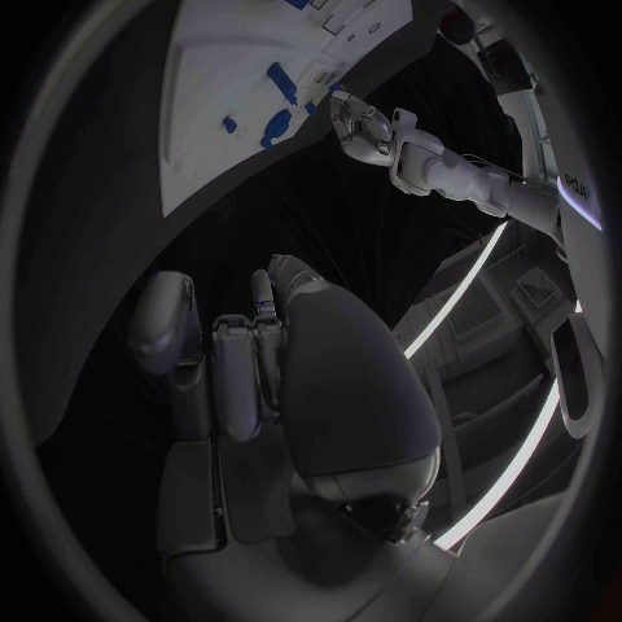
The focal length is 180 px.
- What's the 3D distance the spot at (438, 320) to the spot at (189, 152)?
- Around 1.903 metres.
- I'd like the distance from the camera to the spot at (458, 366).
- Roughly 1.603 metres.
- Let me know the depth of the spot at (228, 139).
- It's roughly 0.193 metres from the lens.
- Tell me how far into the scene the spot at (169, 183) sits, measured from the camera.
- About 0.159 metres.
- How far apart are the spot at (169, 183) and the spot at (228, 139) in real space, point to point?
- Best guess: 0.099 metres.
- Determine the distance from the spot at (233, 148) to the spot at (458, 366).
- It comes to 2.502 metres.
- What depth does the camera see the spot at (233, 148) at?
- 0.228 metres.
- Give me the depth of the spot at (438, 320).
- Close to 1.403 metres.
